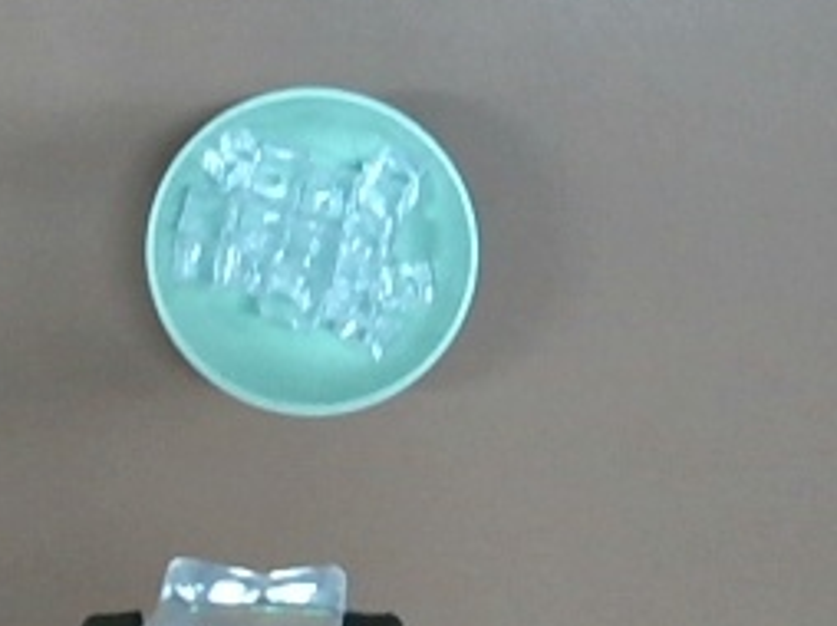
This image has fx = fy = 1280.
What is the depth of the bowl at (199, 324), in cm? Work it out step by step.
Physical size ≈ 13.6 cm
Edges: (146, 252), (479, 252)
Size in pixels = 479 - 146 = 333 px
Distance from the camera = focal length · physical size / size in pixels = 1280 · 13.6 / 333 = 52.3 cm
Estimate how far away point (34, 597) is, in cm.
60.5
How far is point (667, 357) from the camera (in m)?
0.58
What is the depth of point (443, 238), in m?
0.54
